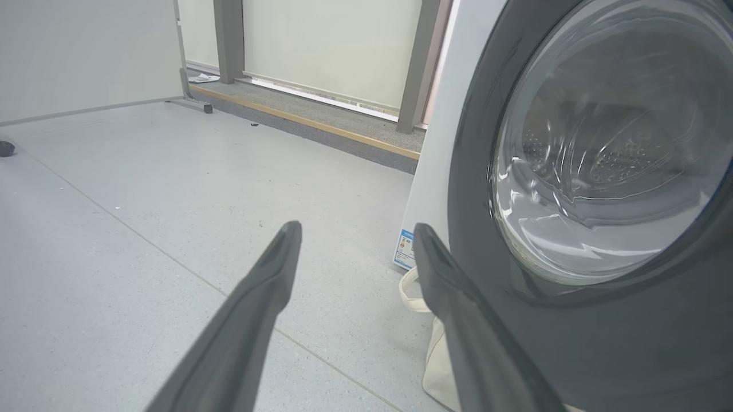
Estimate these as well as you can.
Q: Is pixel 178,288 or is pixel 410,132 the farther one from the camera?
A: pixel 410,132
Q: From the camera's point of view, is pixel 77,80 or pixel 121,347 farther away?
A: pixel 77,80
Q: How much distance separates the camera from pixel 60,142?
A: 1.198 metres
